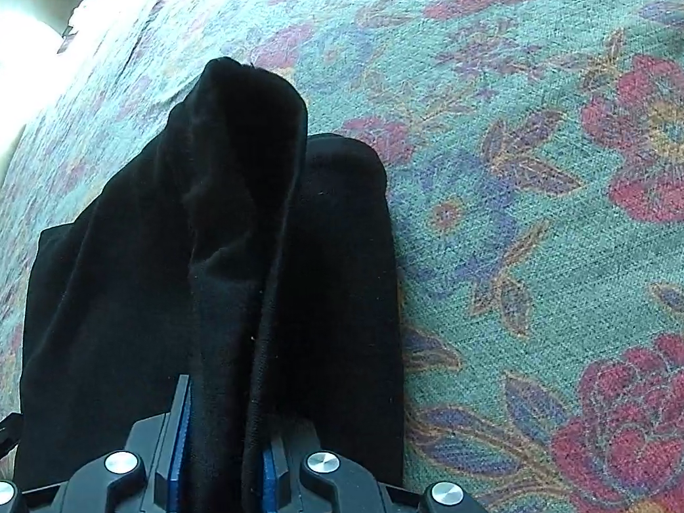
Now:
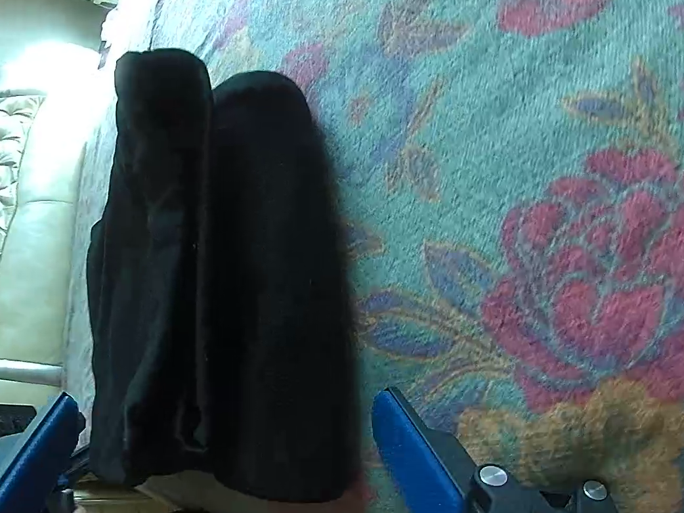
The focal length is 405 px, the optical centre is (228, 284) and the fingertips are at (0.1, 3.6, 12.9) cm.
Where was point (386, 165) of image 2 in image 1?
[475, 286]
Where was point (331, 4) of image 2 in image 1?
[423, 90]
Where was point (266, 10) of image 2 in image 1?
[327, 60]
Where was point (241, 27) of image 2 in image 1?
[283, 66]
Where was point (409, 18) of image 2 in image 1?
[522, 148]
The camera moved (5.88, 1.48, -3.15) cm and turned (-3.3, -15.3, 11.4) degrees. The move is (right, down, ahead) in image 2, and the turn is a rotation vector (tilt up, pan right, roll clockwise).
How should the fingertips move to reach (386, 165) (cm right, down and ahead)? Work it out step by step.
Same point in image 1: (475, 286)
Lens distortion: too large to triangulate
Depth ≈ 12.5 cm
Right of the camera ≈ 5.4 cm
Down from the camera ≈ -4.0 cm
Offset = (right, down, depth) − fingertips = (5.4, -4.0, 12.5) − (0.1, 3.6, 12.9) = (5.3, -7.6, -0.4) cm
Between the fingers? no
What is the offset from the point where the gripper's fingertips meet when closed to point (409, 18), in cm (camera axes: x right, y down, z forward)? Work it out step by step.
Same point in image 1: (522, 148)
Lens distortion: too large to triangulate
Depth ≈ 11.1 cm
Right of the camera ≈ 6.5 cm
Down from the camera ≈ -9.5 cm
Offset = (right, down, depth) − fingertips = (6.5, -9.5, 11.1) − (0.1, 3.6, 12.9) = (6.4, -13.1, -1.8) cm
Between the fingers? no
